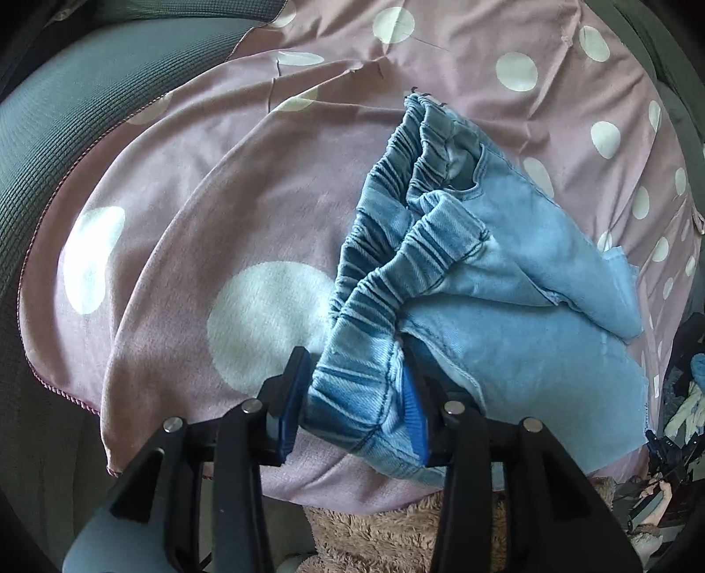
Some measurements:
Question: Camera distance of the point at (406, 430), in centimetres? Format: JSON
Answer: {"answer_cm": 9}

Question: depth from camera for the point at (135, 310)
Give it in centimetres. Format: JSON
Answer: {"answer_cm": 9}

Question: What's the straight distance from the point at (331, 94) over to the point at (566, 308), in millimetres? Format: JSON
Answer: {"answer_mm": 296}

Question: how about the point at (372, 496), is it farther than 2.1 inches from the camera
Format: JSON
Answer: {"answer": true}

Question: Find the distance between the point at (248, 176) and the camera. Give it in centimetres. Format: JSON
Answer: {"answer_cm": 14}

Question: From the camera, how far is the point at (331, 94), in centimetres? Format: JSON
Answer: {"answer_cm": 19}

